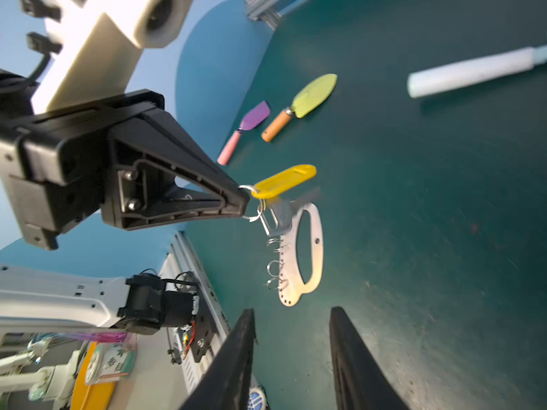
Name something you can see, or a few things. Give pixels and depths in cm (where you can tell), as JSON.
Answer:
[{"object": "yellow tag", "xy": [284, 181], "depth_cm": 14.6}, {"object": "silver key", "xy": [280, 212]}]

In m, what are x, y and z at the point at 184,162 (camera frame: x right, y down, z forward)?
(-0.049, -0.023, 0.129)

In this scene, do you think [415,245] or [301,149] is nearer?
[415,245]

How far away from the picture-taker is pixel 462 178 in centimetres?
21.0

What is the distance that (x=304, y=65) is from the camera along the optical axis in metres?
0.501

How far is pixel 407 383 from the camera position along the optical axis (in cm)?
20.5

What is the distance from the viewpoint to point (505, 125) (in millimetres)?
194

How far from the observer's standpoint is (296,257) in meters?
0.348

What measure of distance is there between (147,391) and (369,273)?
60.3cm

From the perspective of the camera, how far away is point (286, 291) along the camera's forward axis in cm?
34.3

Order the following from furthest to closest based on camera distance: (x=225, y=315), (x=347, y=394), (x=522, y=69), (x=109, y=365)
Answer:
(x=109, y=365) → (x=225, y=315) → (x=522, y=69) → (x=347, y=394)

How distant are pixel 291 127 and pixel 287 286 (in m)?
0.289

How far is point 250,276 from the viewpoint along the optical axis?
1.387 feet

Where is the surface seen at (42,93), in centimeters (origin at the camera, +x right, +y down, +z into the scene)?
(-10.2, -4.7, 10.6)

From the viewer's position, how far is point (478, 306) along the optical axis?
7.10 inches

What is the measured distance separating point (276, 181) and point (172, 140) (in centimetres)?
6.4

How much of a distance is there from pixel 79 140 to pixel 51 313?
36.8 cm

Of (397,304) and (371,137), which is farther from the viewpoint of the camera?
(371,137)
